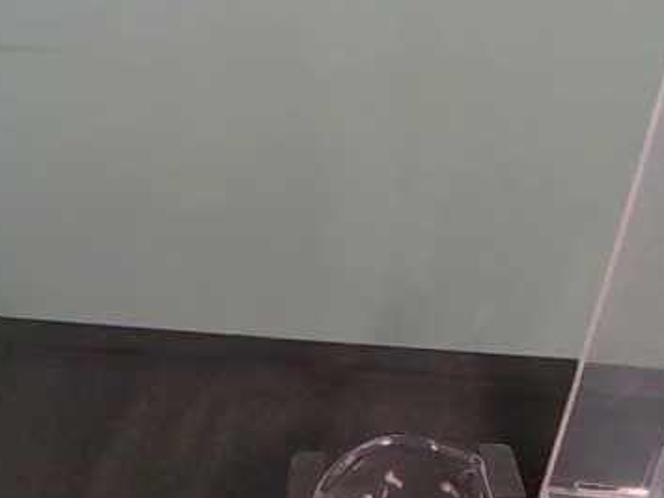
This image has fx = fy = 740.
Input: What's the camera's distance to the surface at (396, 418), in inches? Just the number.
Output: 10.5
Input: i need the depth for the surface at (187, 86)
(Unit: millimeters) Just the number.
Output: 625
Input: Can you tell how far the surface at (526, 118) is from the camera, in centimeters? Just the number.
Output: 60.8
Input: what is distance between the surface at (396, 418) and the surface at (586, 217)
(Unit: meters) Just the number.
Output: 0.455
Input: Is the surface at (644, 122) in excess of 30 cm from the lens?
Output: Yes.
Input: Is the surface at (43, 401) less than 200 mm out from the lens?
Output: No.
